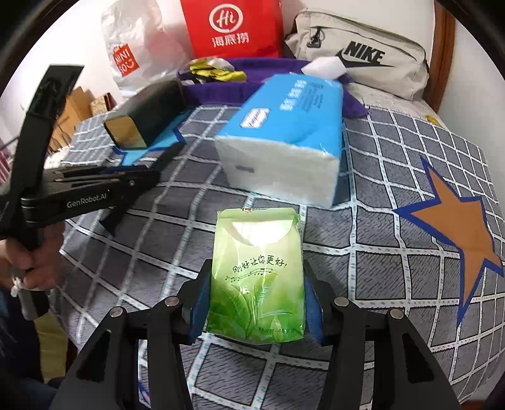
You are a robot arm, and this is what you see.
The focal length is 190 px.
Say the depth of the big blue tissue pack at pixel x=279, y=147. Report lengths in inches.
4.5 in
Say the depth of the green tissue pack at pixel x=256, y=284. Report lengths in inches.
3.7 in
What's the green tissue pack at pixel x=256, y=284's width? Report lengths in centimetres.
4.8 cm
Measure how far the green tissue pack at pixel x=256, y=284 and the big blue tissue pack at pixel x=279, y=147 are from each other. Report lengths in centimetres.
8.1 cm
